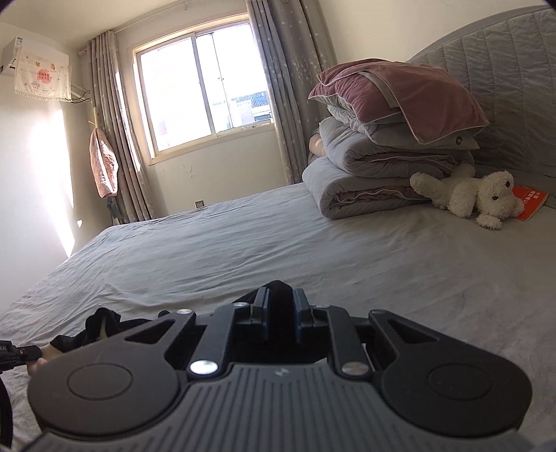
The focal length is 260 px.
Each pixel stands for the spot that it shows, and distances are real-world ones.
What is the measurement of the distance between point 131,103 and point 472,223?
2.947 metres

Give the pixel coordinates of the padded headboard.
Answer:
(514,87)

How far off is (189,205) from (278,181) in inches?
37.21

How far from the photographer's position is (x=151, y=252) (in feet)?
2.957

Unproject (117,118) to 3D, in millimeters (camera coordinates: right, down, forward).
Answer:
(-1637, -1149, 2045)

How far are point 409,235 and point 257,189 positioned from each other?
2125mm

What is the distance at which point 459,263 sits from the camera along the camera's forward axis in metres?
0.400

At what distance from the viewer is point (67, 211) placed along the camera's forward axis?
1745 mm

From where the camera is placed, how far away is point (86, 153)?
6.584 ft

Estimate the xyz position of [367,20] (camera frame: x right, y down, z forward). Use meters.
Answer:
(0.621, -1.496, 1.293)

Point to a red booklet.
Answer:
(530, 202)

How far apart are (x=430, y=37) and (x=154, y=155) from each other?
2.612m

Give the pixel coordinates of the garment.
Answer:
[101, 322]

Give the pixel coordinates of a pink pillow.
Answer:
[363, 95]

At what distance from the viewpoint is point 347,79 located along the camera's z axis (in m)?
0.694

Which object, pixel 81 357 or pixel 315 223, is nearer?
pixel 81 357

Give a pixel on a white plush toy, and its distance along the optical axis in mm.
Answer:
(469, 195), 529 mm

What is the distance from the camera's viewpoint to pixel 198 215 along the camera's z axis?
133.2cm

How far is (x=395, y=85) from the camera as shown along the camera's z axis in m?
0.534

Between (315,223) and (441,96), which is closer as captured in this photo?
(441,96)

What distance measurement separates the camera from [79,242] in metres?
1.853
